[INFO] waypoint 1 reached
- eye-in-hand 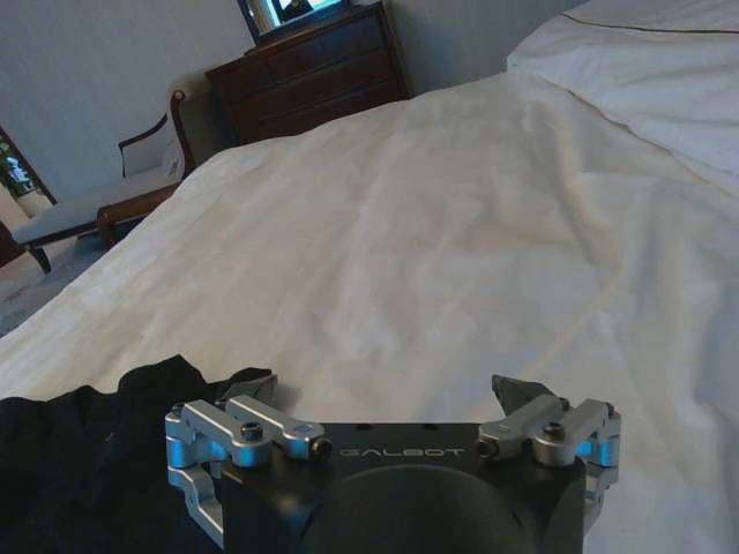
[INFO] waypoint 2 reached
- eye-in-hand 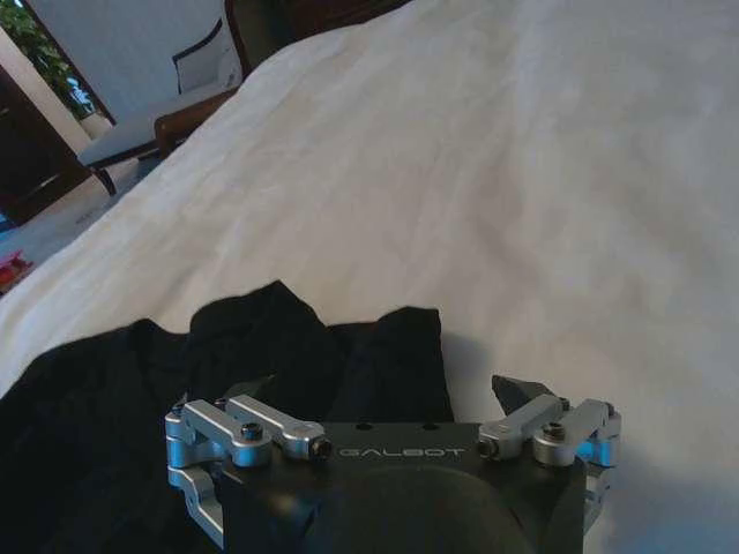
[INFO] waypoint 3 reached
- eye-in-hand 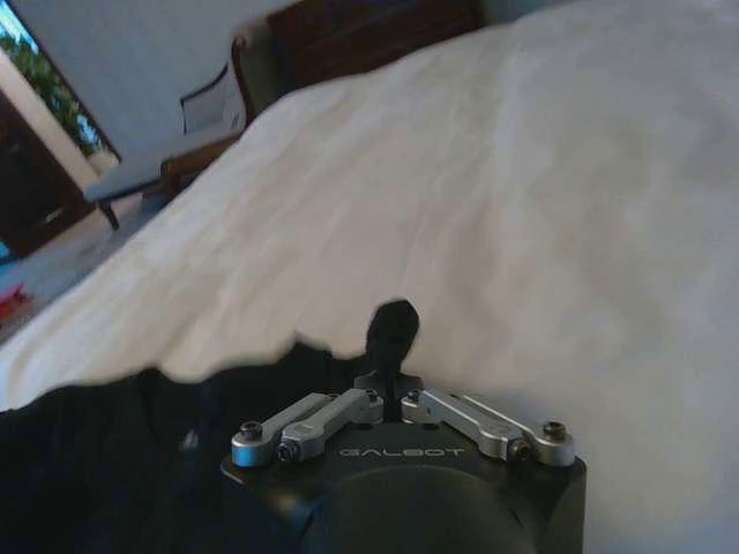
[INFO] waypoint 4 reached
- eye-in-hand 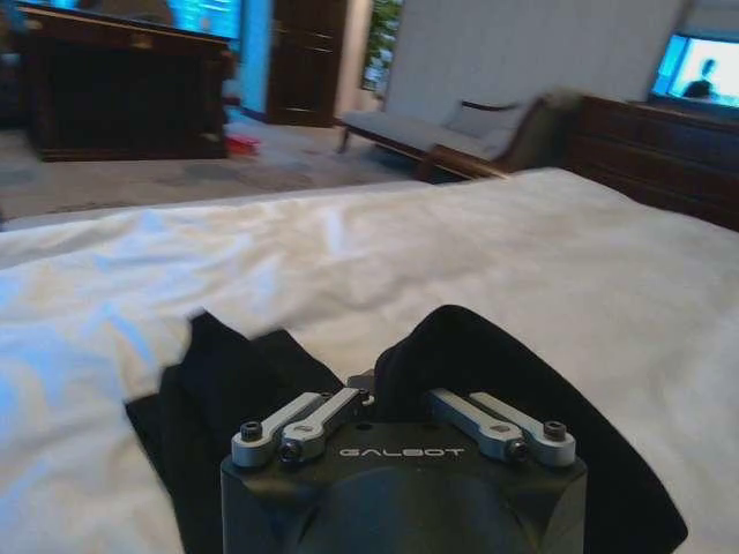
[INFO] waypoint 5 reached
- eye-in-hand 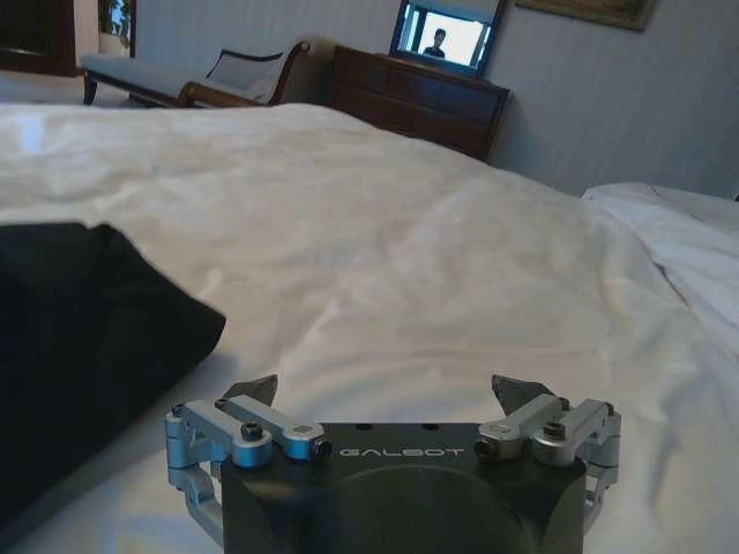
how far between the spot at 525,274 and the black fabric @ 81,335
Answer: 0.47m
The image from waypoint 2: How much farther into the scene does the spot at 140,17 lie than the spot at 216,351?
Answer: 3.02m
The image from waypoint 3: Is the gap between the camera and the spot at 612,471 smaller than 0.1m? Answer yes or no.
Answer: no
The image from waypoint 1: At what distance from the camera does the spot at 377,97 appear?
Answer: 2.73m
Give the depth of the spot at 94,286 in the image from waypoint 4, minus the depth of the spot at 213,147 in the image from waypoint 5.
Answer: -0.23m
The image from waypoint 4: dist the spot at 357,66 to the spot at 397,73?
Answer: 0.98m
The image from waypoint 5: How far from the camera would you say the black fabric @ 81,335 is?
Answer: 0.23m
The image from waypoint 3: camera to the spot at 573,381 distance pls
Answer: 0.24m
